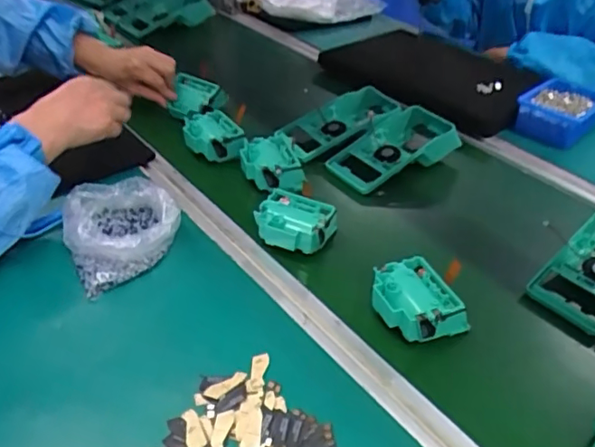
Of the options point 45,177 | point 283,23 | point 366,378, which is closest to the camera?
point 366,378

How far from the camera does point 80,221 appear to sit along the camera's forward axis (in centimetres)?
55.7

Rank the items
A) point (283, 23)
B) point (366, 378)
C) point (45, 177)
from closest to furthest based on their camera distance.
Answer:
point (366, 378) → point (45, 177) → point (283, 23)

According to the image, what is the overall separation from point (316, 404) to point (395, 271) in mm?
153

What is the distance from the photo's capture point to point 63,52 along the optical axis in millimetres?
768

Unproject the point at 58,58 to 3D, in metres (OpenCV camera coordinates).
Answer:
(-0.330, -0.228, 0.774)

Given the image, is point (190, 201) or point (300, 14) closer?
point (190, 201)

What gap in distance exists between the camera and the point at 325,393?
0.456 m

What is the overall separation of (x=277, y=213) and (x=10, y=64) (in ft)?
1.528

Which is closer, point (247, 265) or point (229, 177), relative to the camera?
point (247, 265)

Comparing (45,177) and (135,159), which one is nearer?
(45,177)

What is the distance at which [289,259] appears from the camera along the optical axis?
59.5cm

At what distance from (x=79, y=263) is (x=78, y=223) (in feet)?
0.129

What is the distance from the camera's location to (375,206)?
0.703m

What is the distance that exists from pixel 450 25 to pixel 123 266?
0.981m

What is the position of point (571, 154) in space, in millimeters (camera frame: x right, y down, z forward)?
(432, -109, 887)

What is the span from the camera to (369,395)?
0.457 meters

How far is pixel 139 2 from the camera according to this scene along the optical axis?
1.130 m

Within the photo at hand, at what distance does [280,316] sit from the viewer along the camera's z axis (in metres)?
0.523

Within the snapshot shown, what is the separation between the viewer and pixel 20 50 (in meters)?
0.769

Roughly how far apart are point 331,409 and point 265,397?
5.3cm

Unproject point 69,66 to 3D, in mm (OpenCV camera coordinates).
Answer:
(-317, -218, 778)

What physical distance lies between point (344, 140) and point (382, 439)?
0.455 m
